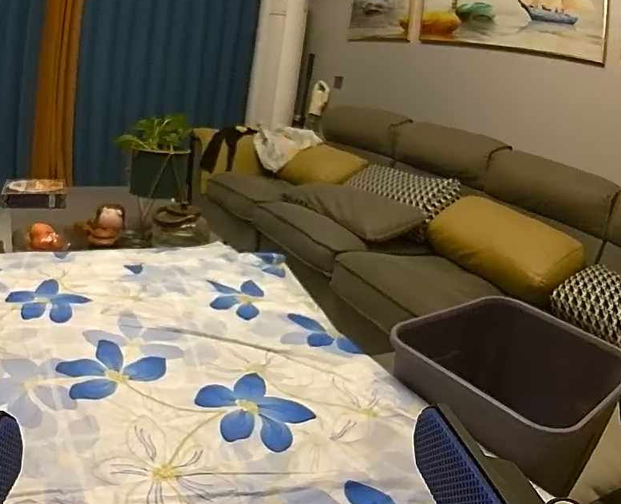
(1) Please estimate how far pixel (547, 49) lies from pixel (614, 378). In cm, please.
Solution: around 204.7 cm
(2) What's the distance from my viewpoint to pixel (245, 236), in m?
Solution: around 2.400 m
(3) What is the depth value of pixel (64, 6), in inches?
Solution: around 102.6 in
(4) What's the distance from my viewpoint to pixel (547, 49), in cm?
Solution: around 199.7 cm
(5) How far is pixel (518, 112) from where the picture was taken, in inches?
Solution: around 86.3 in
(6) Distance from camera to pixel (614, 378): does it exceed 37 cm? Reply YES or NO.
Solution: YES
